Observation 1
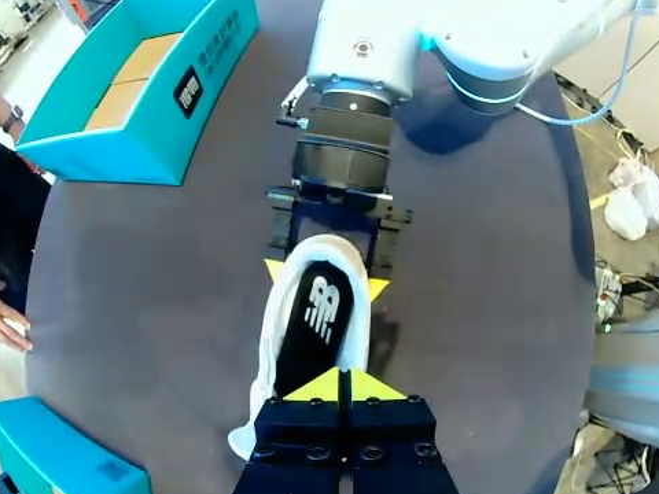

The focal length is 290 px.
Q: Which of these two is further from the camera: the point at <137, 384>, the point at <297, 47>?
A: The point at <297, 47>.
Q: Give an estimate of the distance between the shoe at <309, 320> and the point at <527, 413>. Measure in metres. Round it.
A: About 0.33 metres.
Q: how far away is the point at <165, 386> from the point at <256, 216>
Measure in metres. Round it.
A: About 0.24 metres.
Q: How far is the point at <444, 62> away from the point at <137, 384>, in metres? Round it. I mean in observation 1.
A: About 0.51 metres.
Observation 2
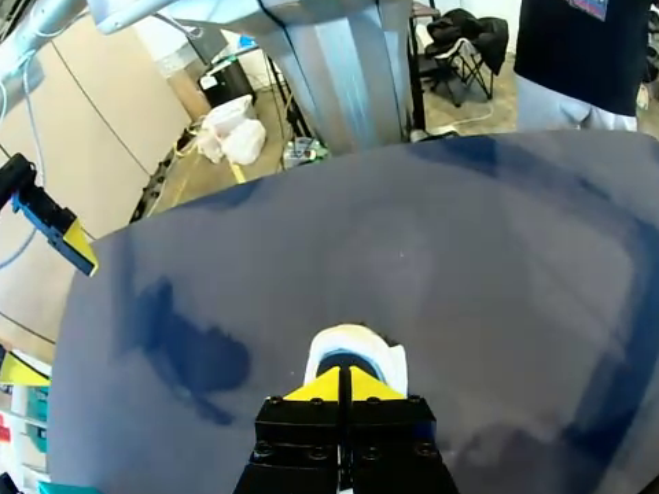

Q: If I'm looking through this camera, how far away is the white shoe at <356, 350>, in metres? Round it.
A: About 0.21 metres.
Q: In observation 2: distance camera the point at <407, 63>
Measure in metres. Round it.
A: About 0.68 metres.
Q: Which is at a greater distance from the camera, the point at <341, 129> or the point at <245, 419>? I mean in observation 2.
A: The point at <341, 129>.
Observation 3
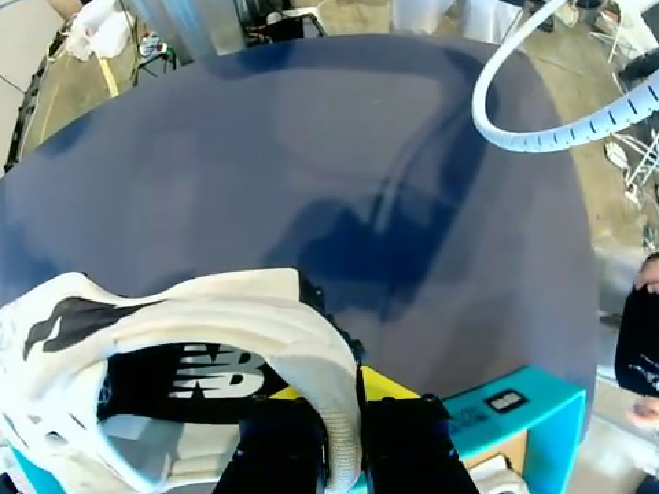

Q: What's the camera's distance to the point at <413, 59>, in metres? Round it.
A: About 0.43 metres.
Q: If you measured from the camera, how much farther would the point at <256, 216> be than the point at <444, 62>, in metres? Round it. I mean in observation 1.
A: About 0.12 metres.
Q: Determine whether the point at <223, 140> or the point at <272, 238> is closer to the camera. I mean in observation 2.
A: The point at <272, 238>.
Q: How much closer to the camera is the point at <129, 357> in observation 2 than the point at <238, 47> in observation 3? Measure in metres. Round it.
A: 0.32 metres.
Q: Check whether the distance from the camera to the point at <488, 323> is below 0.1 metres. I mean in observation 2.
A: No.
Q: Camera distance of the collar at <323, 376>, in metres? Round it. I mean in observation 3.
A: About 0.09 metres.
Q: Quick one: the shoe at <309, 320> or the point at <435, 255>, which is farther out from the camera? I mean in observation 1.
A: The point at <435, 255>.
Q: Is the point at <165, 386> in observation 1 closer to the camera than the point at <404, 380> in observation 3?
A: Yes.
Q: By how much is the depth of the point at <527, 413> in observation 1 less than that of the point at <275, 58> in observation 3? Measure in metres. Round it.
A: 0.14 metres.
